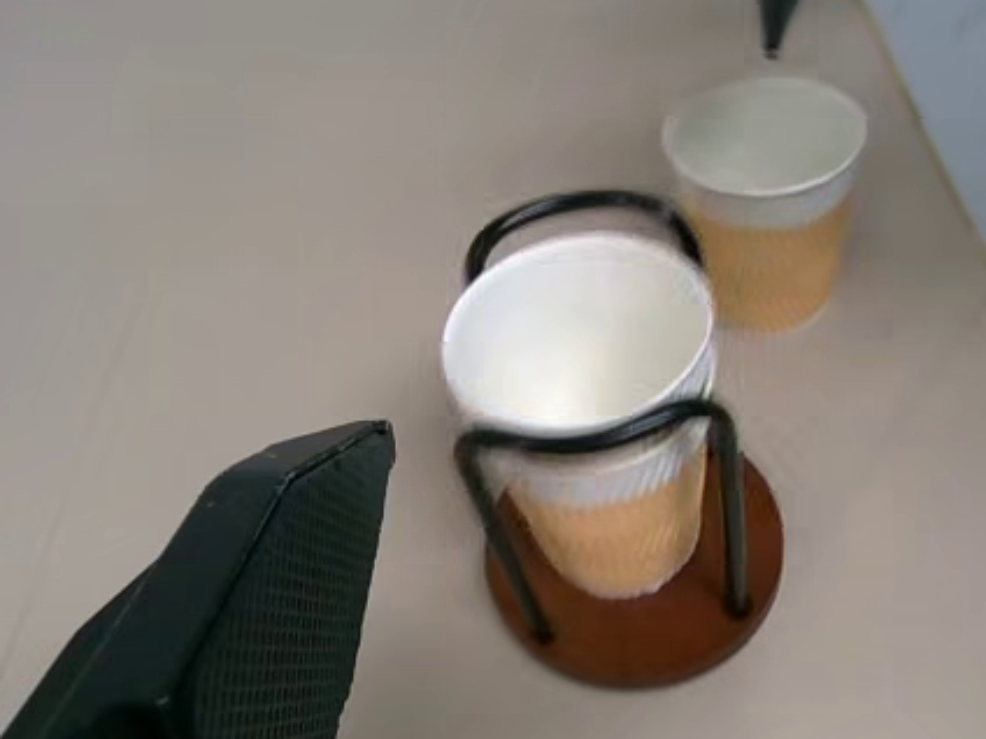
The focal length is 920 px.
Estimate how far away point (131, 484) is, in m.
0.373
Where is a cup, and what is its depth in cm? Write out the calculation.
Position in the image: (763, 152)
Edge pixels: (749, 80), (819, 311)
Size in the image = sqrt((819 - 749)**2 + (311 - 80)**2) = 241 px
Physical size ~ 9.5 cm
Distance from the camera = focal length * physical size / size in the image = 920 * 9.5 / 241 = 36.3 cm
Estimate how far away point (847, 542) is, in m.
0.316
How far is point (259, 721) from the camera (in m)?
0.068
